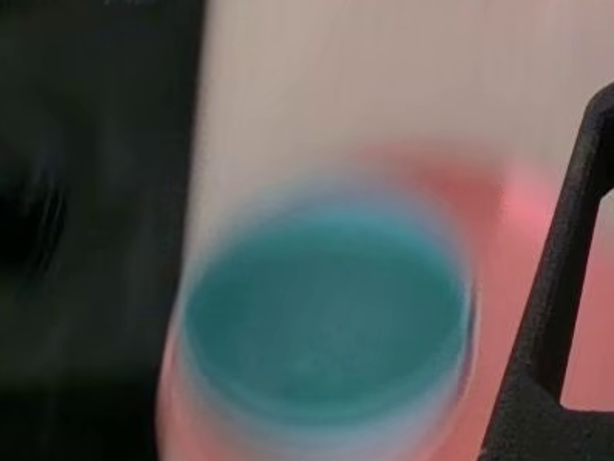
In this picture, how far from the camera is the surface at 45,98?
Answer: The depth at the surface at 45,98 is 23.9 inches.
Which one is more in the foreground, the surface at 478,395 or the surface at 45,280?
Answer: Comparing the surface at 478,395 with the surface at 45,280, the nearer to the camera is the surface at 478,395.
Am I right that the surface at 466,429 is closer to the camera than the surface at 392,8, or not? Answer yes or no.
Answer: Yes
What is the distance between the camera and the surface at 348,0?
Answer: The z-distance from the camera to the surface at 348,0 is 24.1 inches.
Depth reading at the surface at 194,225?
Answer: The distance between the lens and the surface at 194,225 is 21.3 inches.
